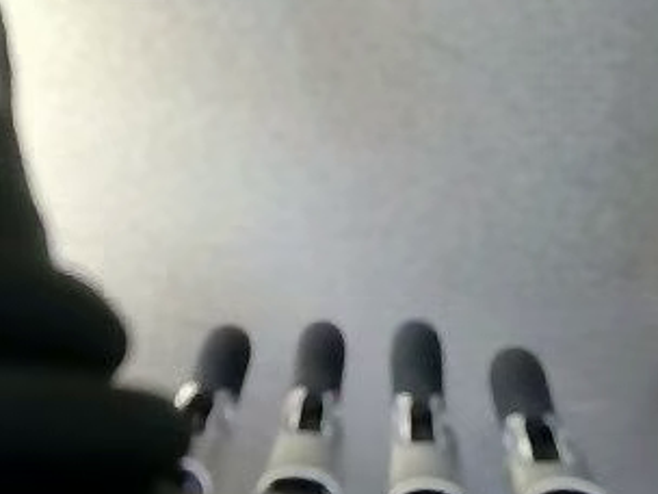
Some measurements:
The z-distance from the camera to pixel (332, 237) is 57.7 centimetres.
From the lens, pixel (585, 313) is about 62.1 centimetres away.
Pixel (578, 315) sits 62.2 centimetres from the camera.
